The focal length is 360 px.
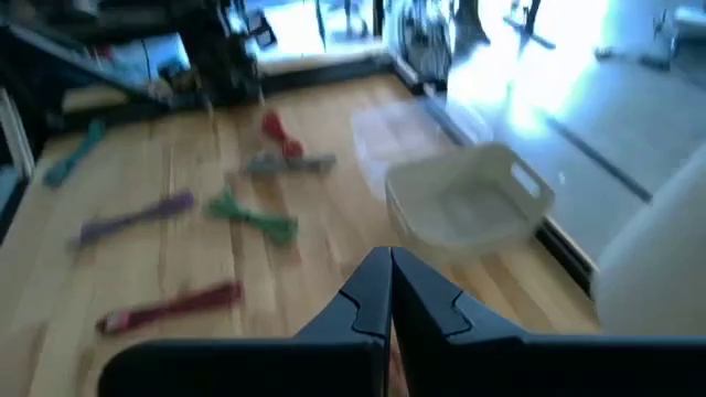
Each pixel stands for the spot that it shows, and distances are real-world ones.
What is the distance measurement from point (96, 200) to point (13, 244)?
115mm

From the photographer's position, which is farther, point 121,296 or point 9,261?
point 9,261

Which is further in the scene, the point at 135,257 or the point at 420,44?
the point at 420,44

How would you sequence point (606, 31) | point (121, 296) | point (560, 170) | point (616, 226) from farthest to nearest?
point (606, 31) → point (560, 170) → point (616, 226) → point (121, 296)

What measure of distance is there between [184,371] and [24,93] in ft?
2.789

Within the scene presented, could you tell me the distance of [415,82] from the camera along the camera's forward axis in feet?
2.487

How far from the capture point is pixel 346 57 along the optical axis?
870 millimetres

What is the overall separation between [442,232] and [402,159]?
0.558 feet

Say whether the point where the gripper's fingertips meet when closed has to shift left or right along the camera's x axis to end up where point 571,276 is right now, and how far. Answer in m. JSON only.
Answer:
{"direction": "right", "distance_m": 0.260}

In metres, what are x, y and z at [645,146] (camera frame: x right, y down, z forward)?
(1.572, -0.291, 1.945)

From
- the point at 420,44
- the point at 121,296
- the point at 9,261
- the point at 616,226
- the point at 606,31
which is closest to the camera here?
the point at 121,296

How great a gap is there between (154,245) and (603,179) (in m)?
1.993

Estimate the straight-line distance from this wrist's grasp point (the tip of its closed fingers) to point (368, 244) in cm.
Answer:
39.3

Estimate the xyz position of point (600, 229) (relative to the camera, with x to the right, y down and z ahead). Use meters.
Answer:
(1.061, 0.137, 1.563)

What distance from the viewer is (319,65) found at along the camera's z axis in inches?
33.34

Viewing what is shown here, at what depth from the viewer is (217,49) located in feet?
2.147

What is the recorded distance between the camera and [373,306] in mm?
68

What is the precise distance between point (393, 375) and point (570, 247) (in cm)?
28.5

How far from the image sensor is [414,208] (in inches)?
21.21

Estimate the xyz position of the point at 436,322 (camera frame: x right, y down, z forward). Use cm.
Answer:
(1.3, 2.2, 6.2)

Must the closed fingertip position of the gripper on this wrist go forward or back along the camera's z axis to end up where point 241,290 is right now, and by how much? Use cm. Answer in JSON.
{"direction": "forward", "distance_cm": 34.3}

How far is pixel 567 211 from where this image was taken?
1643 mm

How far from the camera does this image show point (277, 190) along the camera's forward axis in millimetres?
576

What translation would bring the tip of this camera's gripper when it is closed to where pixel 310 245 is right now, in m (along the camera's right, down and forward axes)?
(-0.080, 0.046, 0.391)

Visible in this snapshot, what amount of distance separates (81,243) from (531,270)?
62.5 centimetres

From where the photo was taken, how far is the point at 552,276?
0.455 meters

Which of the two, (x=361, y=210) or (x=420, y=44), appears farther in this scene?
(x=420, y=44)
